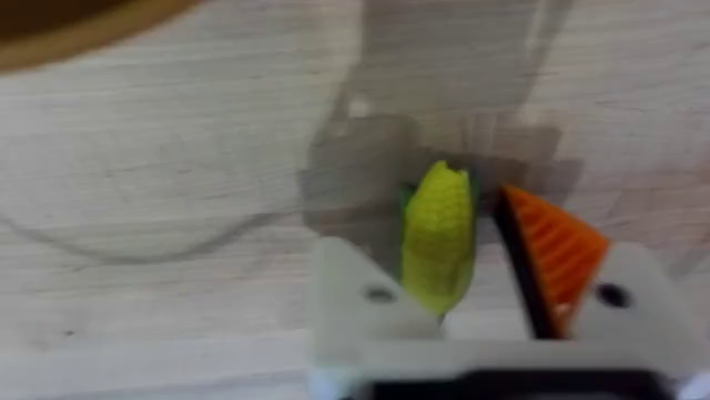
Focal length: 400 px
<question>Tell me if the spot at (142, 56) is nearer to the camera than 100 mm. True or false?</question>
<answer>false</answer>
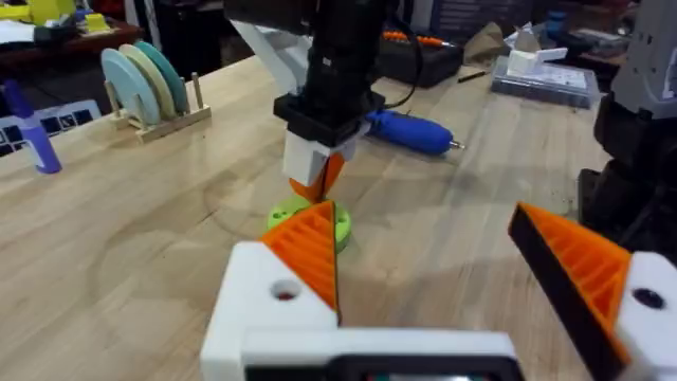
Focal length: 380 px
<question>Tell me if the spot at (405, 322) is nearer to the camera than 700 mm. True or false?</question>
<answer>true</answer>
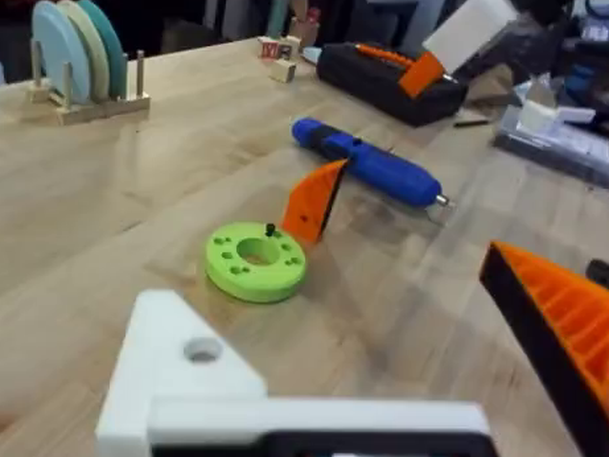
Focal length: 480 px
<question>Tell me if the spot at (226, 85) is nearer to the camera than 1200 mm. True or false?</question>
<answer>true</answer>
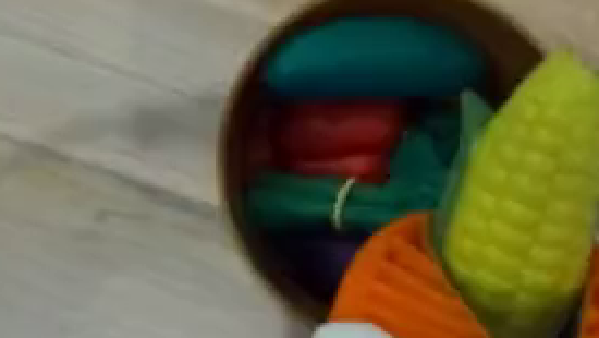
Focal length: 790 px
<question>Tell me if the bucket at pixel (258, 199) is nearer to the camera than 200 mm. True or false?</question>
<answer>false</answer>
